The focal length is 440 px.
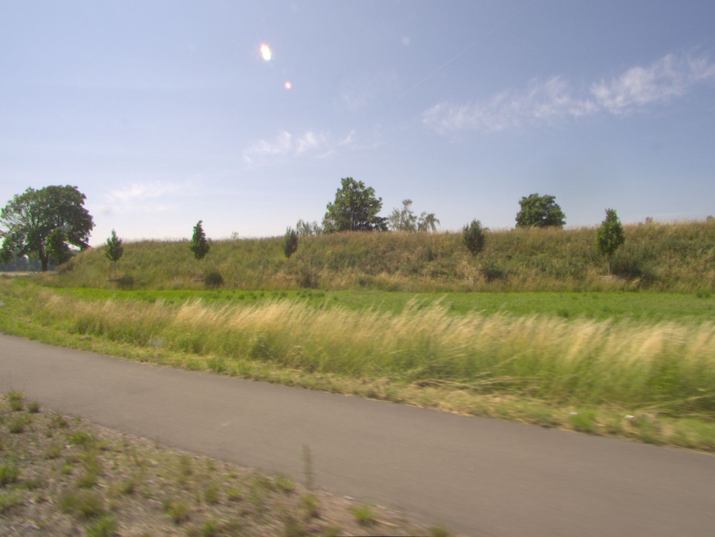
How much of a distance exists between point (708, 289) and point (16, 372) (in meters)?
41.8

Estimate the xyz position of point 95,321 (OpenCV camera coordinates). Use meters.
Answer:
(-8.27, 1.63, 14.27)

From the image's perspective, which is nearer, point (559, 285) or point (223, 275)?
point (559, 285)

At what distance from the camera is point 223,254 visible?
50.4m

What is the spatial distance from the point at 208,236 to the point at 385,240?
2237 cm

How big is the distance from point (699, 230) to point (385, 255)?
2963cm

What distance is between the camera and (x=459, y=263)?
138 ft

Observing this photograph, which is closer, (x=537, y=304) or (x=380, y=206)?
(x=537, y=304)

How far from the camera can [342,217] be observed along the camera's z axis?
202 ft

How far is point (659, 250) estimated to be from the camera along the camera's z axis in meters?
38.1

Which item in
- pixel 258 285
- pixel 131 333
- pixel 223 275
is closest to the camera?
pixel 131 333

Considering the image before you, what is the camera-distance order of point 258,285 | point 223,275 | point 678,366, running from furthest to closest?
1. point 223,275
2. point 258,285
3. point 678,366

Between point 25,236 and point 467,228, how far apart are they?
7853 cm

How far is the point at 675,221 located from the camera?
4139 cm

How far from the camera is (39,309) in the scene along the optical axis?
20.3m

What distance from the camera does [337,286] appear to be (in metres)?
41.0

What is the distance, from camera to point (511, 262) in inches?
1610

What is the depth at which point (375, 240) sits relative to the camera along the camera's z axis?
47.7 metres

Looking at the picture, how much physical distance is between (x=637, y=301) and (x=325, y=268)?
27.3 metres

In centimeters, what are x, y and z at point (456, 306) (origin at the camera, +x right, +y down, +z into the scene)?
(566, 208, 2482)

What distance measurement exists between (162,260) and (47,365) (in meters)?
46.1

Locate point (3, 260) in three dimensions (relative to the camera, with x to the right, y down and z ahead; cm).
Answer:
(-5689, -123, 7347)
